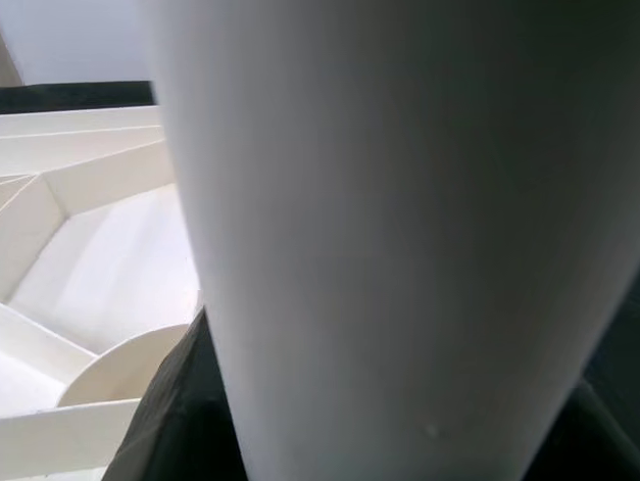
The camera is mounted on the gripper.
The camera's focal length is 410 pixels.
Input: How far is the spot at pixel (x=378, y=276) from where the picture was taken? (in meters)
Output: 0.046
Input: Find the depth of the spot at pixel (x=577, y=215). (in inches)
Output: 1.8
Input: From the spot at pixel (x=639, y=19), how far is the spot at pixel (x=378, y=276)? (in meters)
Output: 0.035
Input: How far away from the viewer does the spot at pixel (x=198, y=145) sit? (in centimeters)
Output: 4.9
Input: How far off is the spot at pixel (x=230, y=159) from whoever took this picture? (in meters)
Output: 0.046
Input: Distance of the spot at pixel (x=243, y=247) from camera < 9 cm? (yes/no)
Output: Yes
